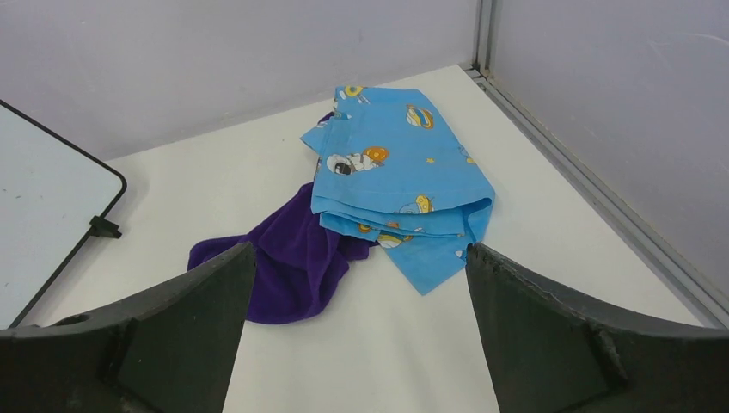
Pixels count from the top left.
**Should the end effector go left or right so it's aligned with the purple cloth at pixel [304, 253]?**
left

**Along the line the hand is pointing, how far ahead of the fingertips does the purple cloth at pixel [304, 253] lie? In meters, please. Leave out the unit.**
0.127

